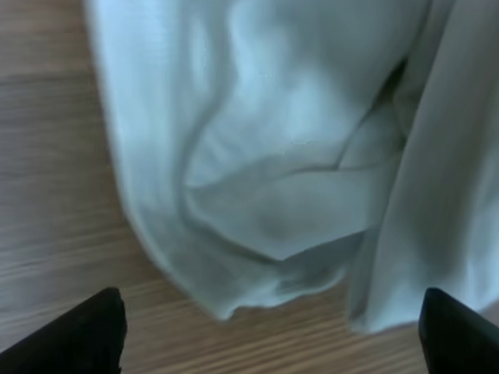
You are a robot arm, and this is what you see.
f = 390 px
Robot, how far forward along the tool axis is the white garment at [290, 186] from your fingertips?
5.7 centimeters ahead.
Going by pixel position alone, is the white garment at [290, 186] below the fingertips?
No.
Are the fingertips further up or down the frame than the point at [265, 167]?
The fingertips are further down in the frame.
